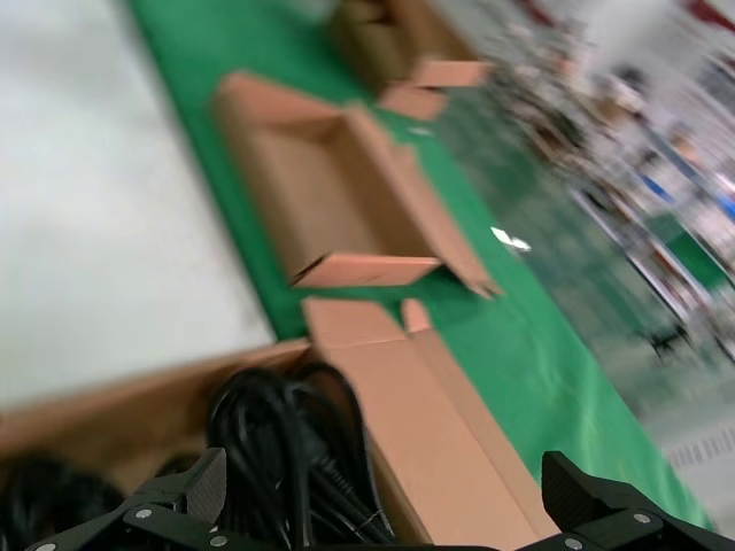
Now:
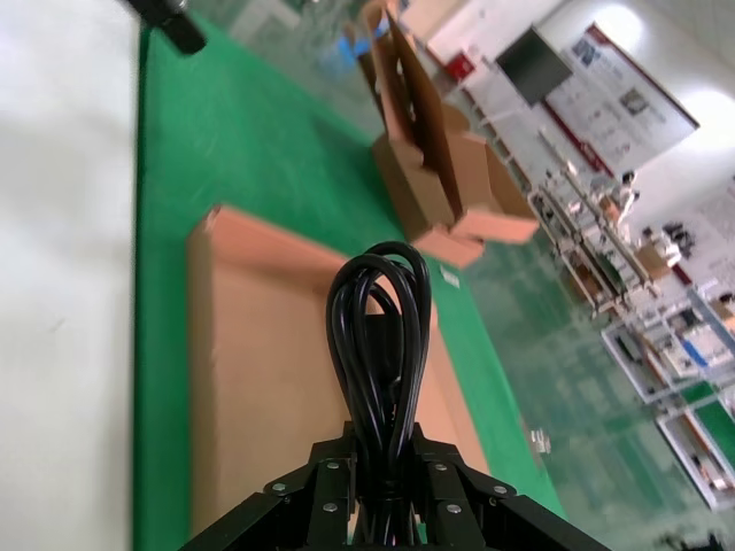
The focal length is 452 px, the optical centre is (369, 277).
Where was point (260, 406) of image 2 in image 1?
[304, 214]
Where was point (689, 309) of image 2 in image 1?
[652, 147]
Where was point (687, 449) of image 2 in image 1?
[661, 275]
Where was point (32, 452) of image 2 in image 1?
[174, 237]
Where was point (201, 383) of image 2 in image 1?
[264, 188]
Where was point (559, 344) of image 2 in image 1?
[534, 210]
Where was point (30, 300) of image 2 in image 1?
[127, 151]
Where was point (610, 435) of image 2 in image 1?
[590, 279]
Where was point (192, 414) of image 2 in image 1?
[263, 212]
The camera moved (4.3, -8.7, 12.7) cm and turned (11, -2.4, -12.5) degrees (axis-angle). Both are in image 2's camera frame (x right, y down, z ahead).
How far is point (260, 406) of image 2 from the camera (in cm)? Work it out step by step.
Same point in image 1: (304, 214)
Lens distortion: small
Corrected for the turn = (304, 214) rotated by (-11, 2.4, 12.5) degrees = (329, 290)
Shift in y = 290 - 406 = -116 px
Pixels from centre = 290 - 277 = 13 px
Depth = (focal length × move down - pixels from centre × move ahead) / shift = (452 × (-8.7) - 13 × 12.7) / (-116) = (-3932.4 - 165.1) / (-116) = -4097.5 / (-116) = 35.3 cm
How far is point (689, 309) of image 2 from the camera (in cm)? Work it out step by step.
Same point in image 1: (652, 147)
Lens distortion: small
Corrected for the turn = (652, 147) rotated by (-11, 2.4, 12.5) degrees = (684, 300)
Shift in y = 300 - 309 = -9 px, too small to triangulate
Depth ≈ 394.1 cm
